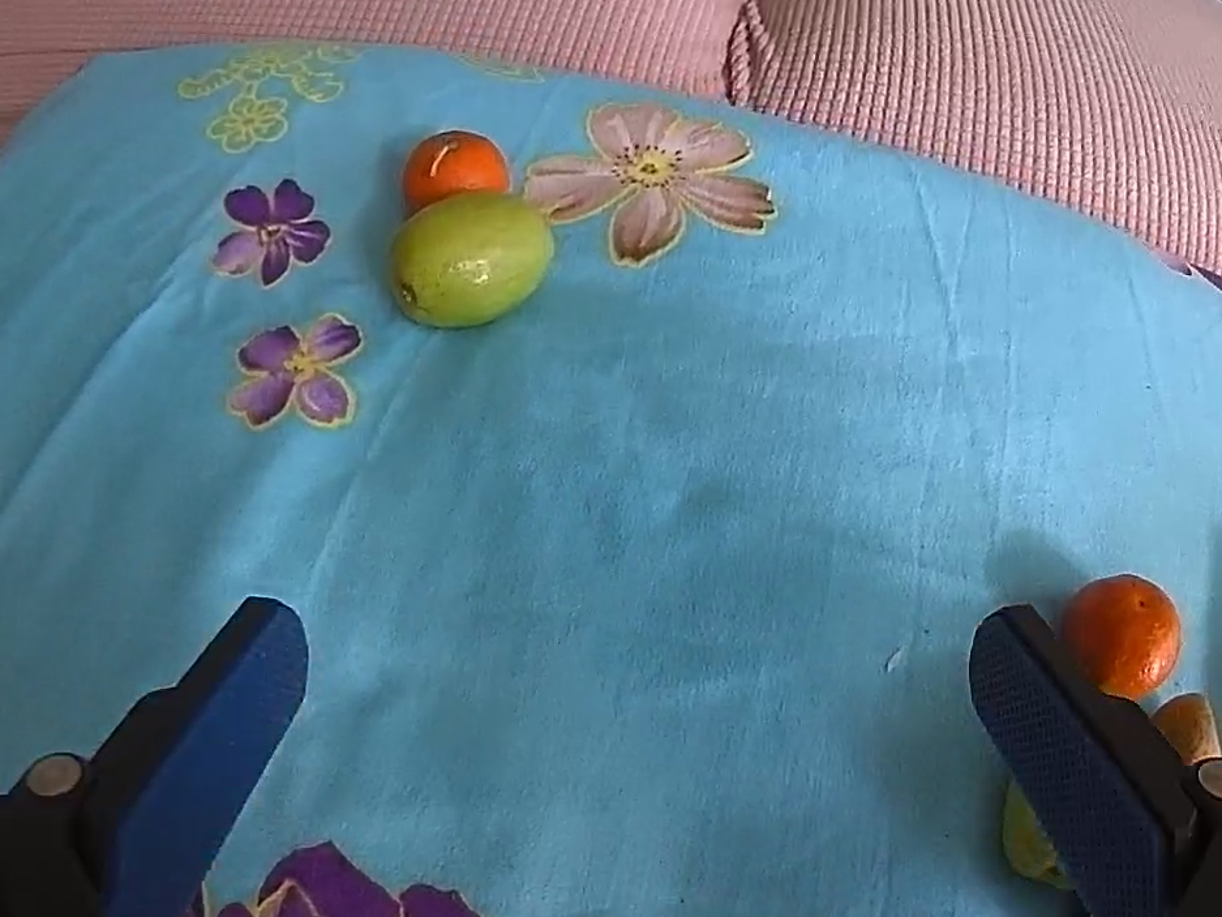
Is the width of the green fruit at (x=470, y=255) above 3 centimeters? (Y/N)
Y
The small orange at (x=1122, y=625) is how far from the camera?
approximately 17.4 centimeters
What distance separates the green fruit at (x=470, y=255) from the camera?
approximately 22.5 centimeters
